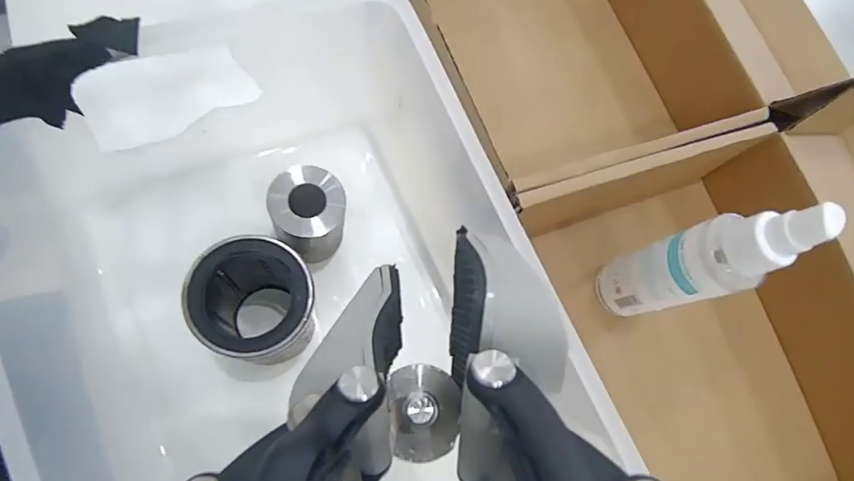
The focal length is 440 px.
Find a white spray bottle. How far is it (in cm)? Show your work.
Location: (716, 257)
Opposite edges: (712, 218), (730, 295)
Size in pixels = sqrt((730 - 712)^2 + (295 - 218)^2) = 79 px
Actual size ≈ 3.9 cm
Distance = focal length * actual size / size in pixels = 440 * 3.9 / 79 = 21.7 cm
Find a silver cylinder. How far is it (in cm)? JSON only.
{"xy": [307, 210], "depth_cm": 21.6}
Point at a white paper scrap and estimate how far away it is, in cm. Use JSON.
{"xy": [162, 94], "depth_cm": 20.0}
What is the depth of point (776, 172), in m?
0.284
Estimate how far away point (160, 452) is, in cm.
21.9
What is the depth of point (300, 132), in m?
0.272
